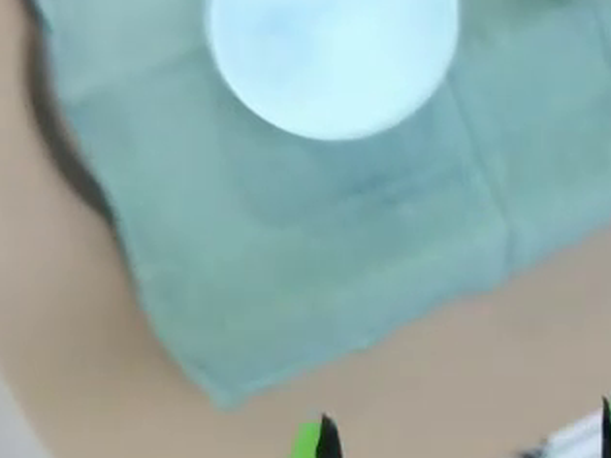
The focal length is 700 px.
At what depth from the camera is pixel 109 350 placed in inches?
15.07

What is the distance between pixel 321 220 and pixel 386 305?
0.204 feet

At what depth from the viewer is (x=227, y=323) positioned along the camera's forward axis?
0.375 meters

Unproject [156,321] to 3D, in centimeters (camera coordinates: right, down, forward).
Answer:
(-8.1, 4.9, 37.2)

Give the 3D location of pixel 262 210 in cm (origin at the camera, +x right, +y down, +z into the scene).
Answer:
(-2.3, -1.0, 36.8)

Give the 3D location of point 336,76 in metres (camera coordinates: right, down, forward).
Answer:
(0.014, -0.071, 0.322)

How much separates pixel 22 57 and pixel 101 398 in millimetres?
192

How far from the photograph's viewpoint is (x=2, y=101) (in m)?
0.345

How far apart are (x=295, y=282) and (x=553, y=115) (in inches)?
6.65

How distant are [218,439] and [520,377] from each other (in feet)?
0.646

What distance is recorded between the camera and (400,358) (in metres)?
0.418

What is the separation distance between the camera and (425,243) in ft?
1.250

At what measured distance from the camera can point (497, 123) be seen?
0.371m

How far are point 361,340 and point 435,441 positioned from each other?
9.6cm

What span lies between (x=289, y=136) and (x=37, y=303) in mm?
166

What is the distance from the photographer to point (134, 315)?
0.381 m

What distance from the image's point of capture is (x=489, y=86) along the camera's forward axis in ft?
1.199

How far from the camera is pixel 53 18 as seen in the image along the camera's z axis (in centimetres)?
33.4
